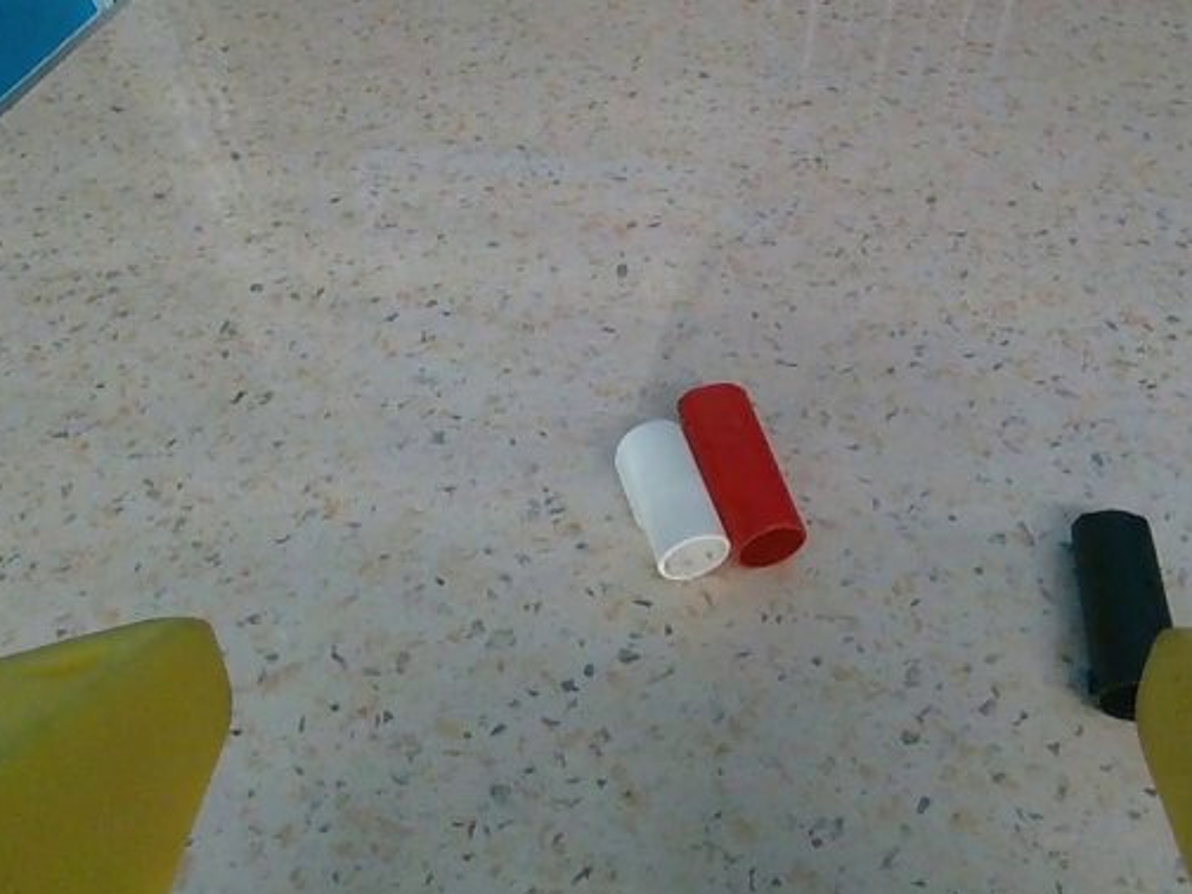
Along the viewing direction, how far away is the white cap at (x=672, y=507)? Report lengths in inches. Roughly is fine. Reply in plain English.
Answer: Relative to the camera, the white cap at (x=672, y=507) sits at a depth of 7 inches.
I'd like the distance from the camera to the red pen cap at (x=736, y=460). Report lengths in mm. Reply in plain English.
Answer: The depth of the red pen cap at (x=736, y=460) is 190 millimetres.
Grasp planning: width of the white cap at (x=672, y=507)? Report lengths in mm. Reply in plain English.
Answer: The width of the white cap at (x=672, y=507) is 15 millimetres.
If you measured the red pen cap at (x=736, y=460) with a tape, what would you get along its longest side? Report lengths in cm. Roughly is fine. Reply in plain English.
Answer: The actual length of the red pen cap at (x=736, y=460) is close to 4 centimetres.
